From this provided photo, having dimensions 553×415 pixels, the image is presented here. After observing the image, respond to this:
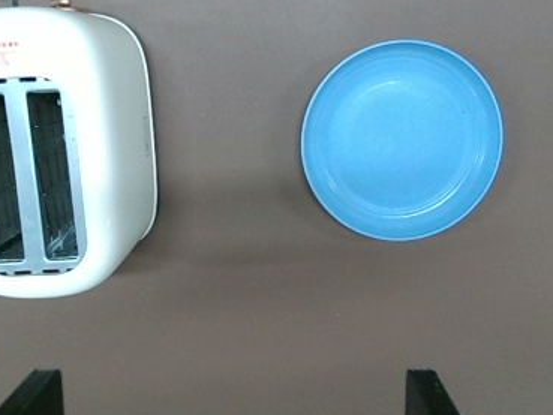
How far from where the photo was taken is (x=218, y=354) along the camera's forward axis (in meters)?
0.644

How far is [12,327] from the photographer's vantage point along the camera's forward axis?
2.079ft

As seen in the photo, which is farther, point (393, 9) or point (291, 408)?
point (291, 408)

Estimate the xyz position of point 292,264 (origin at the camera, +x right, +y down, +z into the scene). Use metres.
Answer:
(0.017, 0.059, 0.620)

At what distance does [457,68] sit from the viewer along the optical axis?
55.3 cm

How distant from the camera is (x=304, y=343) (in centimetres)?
64.3

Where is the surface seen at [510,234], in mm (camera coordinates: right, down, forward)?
(246, 28, 615)

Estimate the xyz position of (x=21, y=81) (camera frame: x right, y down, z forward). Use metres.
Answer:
(-0.185, -0.092, 0.414)

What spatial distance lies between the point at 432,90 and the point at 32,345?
1.645 feet

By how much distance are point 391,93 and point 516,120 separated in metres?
0.133

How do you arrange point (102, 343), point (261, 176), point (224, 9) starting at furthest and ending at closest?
point (102, 343), point (261, 176), point (224, 9)

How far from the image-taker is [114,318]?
63.3 cm

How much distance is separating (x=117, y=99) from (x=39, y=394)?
0.344 metres

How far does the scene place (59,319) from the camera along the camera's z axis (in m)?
0.632

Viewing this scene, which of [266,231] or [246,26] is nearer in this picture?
[246,26]

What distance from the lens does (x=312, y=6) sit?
21.86 inches

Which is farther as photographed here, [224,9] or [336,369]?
[336,369]

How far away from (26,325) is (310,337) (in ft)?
1.009

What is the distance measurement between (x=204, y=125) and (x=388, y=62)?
7.60 inches

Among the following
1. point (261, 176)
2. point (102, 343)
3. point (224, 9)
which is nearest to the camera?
point (224, 9)

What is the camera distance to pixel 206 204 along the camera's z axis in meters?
0.603

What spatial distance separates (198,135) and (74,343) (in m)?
0.267

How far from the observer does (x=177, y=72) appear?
22.40 inches
